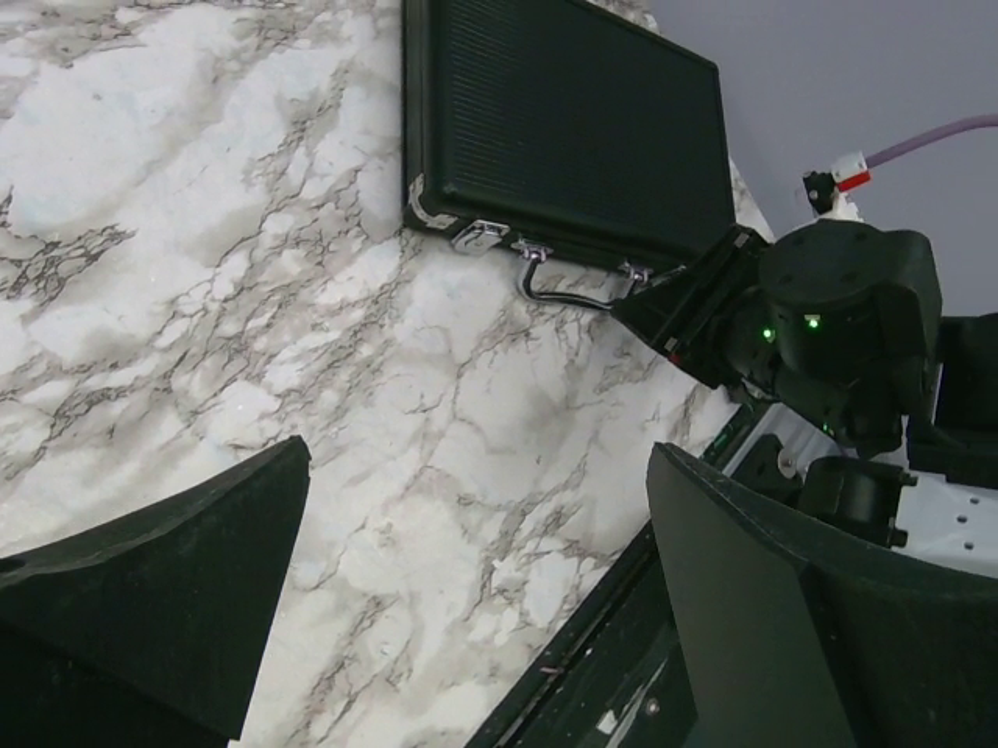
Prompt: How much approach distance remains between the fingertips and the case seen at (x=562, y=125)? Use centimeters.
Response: 35.2cm.

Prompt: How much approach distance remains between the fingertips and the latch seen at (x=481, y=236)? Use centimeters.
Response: 26.7cm.

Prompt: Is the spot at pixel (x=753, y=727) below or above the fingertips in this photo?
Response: Below.

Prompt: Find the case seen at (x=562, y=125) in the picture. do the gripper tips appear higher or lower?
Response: Lower.

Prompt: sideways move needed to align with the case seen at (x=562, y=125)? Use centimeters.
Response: 5.0cm right.

